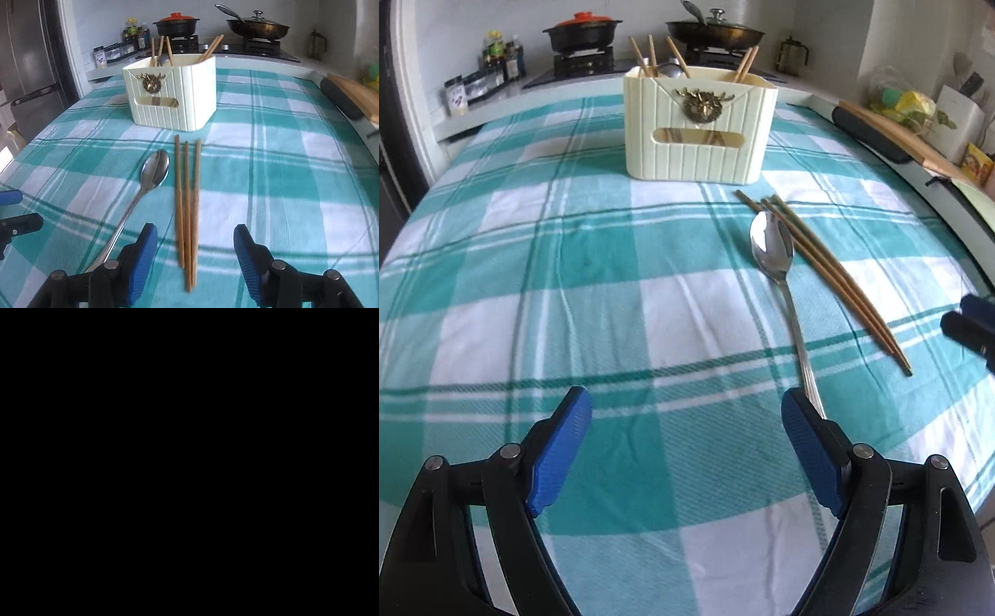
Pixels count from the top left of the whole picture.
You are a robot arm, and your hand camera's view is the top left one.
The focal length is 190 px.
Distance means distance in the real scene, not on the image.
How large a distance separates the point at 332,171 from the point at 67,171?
46.1cm

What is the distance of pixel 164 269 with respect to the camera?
0.165 meters

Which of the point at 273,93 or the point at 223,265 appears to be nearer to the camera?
the point at 223,265

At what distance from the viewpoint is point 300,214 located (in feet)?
0.648

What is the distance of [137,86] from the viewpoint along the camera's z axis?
1.102ft

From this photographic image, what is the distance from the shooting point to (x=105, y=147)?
13.63 inches

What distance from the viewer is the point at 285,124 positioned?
36.1cm

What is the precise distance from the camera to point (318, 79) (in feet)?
1.757

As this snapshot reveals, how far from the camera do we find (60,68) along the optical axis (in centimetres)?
74.8

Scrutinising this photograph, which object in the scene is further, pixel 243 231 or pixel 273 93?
pixel 273 93

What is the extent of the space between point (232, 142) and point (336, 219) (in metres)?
0.208

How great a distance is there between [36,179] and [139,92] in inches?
10.80

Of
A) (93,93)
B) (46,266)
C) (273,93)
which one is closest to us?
(46,266)

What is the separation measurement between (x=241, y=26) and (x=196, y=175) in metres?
0.813

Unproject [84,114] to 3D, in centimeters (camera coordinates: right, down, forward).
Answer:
(-30.8, -12.4, 50.1)

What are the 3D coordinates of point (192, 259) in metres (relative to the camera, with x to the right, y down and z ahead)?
(0.002, 0.104, 0.169)

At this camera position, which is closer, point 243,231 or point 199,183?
point 243,231

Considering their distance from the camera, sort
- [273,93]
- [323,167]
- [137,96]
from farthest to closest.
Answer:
[273,93]
[137,96]
[323,167]

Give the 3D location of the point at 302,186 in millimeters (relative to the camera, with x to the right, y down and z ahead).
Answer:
(157, 41, 231)

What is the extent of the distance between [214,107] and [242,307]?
372 mm

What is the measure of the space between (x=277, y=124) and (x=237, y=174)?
0.571ft

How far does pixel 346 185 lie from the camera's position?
219 mm

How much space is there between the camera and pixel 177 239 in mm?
192
